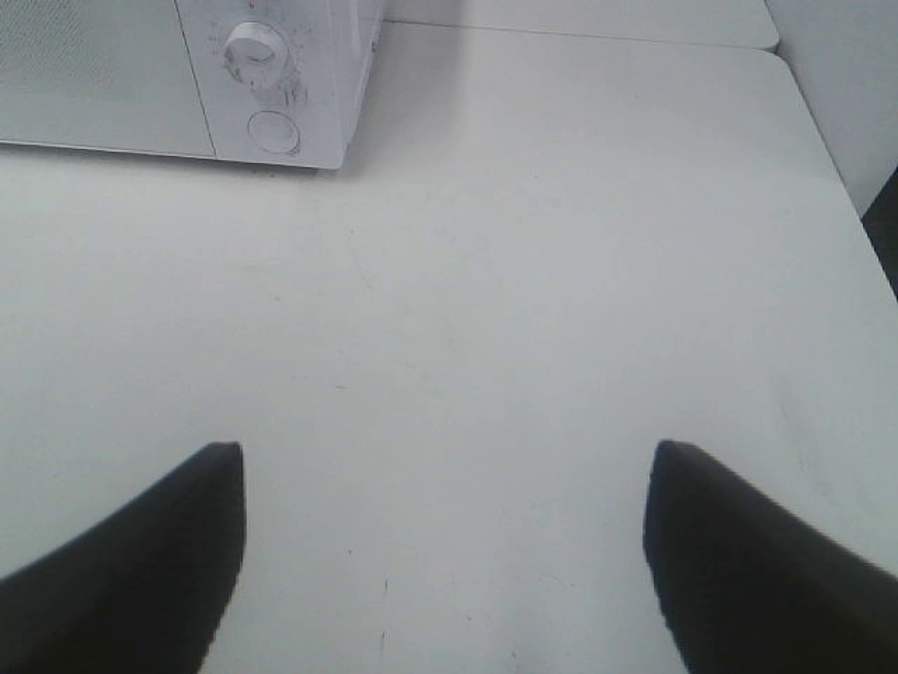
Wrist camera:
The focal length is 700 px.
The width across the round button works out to 0.036 m.
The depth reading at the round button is 0.492 m.
